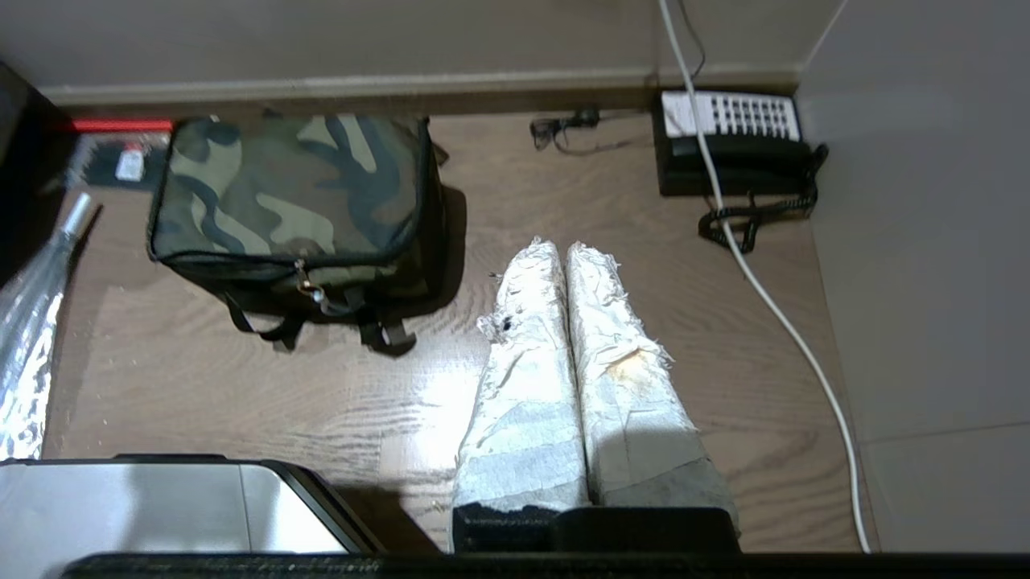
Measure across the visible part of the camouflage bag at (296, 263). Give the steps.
True span ≈ 30.7 cm
Edges: (292, 347), (303, 117)
Span in pixels = √((303 - 292)² + (347 - 117)²) = 230 px
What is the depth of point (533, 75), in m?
0.766
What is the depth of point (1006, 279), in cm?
43.0
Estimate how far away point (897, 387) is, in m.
0.565
